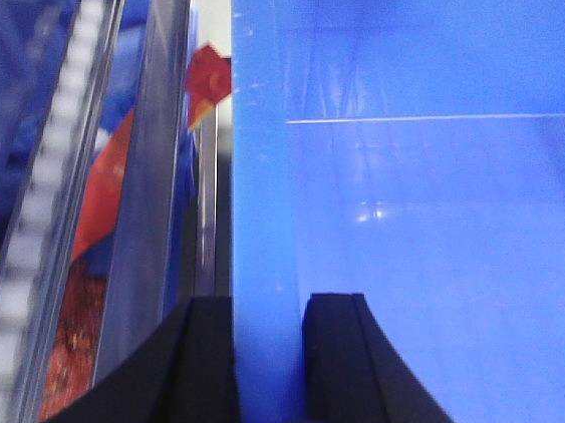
Based on this photo, what's the distance between the steel rail near (156,187) and the surface at (267,357)?
=> Approximately 265 mm.
I want to know how far the roller track near (45,196) is from the surface at (284,159).
=> Approximately 337 mm.
how far apart the blue bin near (266,146) and the surface at (292,163)
=> Approximately 211 mm.
checking depth order, the blue bin near (266,146) or the steel rail near (156,187) nearer the camera?
=> The blue bin.
Judging from the image, how far is the surface at (224,419) from the surface at (2,368)?
=> Approximately 303 mm.
How far is the roller track near (45,196) from me, looking through this camera?
=> Approximately 395 mm.
